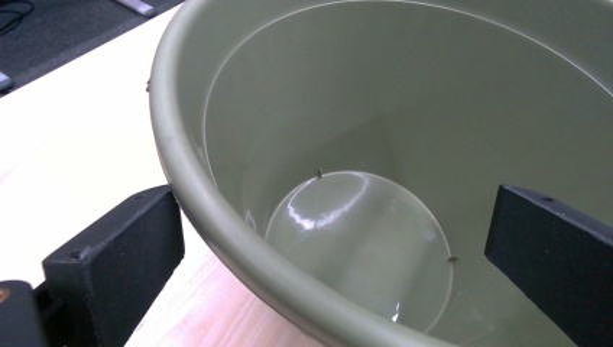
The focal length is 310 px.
Operator: Looking at this photo, what's the depth of the point at <265, 276>?
Robot: roughly 6.7 cm
Operator: Need the closer of the point at <172, 310> and the bin at <219, 210> to the camera.
Robot: the bin at <219, 210>
Operator: What depth does the camera see the point at <23, 33> at?
Robot: roughly 149.5 cm
Operator: What's the z-distance of the point at <184, 172> from the camera?
Robot: roughly 8.0 cm
Operator: Can you tell how far the point at <204, 220> is from the camera?
Robot: roughly 7.4 cm
Operator: camera to the point at <177, 301> distance pls
Robot: roughly 24.7 cm
